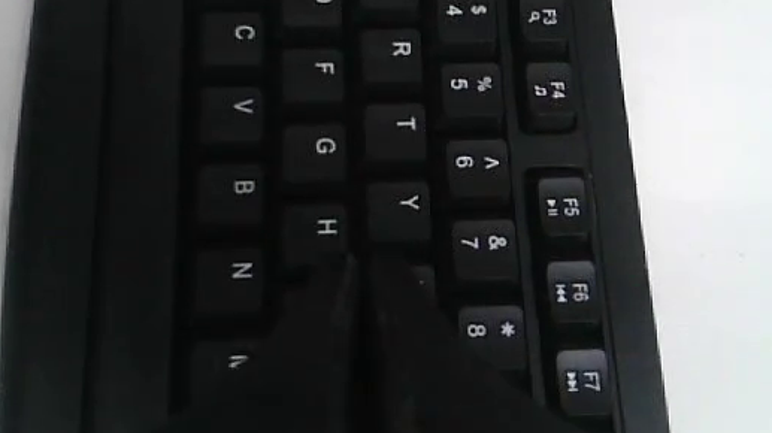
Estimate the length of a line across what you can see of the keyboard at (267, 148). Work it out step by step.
True span ≈ 14.4 cm
Edge pixels: (16, 169), (625, 119)
Apparent span = √((625 - 16)² + (169 - 119)²) = 611 px
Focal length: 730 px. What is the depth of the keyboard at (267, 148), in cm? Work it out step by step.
Depth = focal length · true span / apparent span = 730 · 14.4 / 611 = 17.2 cm
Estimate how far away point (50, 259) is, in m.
0.164
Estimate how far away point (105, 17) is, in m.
0.178
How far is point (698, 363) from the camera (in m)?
0.187
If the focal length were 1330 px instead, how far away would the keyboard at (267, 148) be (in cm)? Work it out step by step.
Depth = focal length · true span / apparent span = 1330 · 14.4 / 611 = 31.3 cm
